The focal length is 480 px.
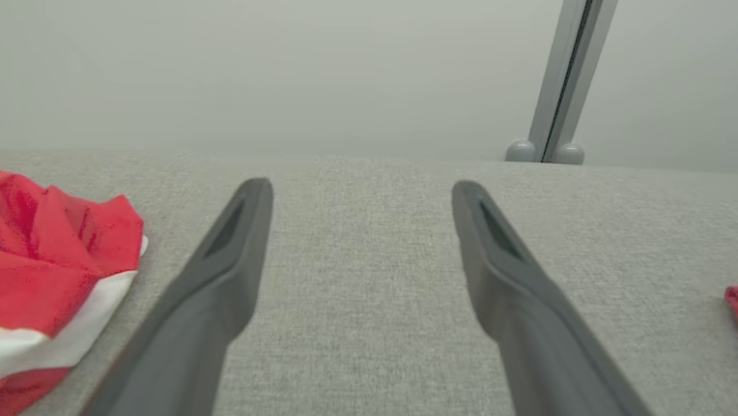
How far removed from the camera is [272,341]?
214mm

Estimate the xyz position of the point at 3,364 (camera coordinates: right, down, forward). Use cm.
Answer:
(-12.2, 5.2, 16.0)

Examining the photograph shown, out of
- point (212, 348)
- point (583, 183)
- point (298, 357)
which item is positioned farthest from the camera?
point (583, 183)

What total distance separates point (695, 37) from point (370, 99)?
43.0cm

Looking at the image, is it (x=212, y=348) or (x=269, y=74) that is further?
(x=269, y=74)

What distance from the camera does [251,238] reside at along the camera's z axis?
0.294ft

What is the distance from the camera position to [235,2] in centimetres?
56.6

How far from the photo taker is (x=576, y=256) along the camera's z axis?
0.268m

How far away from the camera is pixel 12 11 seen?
57.5cm

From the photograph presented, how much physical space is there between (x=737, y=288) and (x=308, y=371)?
0.687ft

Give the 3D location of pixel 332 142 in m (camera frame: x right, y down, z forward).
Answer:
(-0.053, -0.093, 0.679)

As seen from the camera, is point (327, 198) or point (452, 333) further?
point (327, 198)

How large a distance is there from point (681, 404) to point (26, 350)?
246mm

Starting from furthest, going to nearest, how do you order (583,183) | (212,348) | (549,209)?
(583,183) > (549,209) > (212,348)

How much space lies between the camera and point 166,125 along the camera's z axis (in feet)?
2.185

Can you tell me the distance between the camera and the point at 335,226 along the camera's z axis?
0.286m

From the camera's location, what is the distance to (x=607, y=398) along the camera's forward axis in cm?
6.3

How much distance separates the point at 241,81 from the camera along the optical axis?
0.628m

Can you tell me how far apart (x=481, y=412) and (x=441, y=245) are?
0.336 ft

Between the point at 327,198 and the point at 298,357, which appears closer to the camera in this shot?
the point at 298,357

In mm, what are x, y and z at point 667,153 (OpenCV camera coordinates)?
(437, -79, 681)

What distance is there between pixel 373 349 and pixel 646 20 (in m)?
0.583
